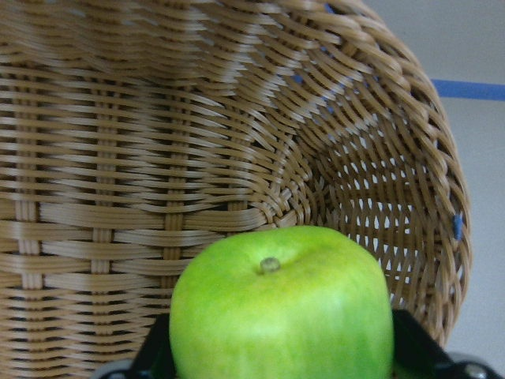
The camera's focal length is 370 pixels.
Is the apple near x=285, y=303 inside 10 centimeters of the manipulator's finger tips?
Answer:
Yes
